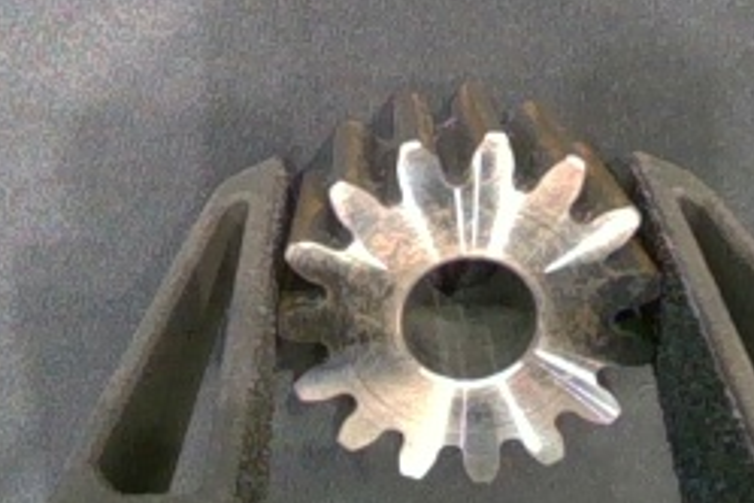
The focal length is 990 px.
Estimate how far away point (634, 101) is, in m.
0.122
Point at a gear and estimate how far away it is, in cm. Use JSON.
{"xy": [464, 377], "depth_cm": 10.5}
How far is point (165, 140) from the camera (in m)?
0.125
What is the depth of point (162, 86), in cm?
12.3
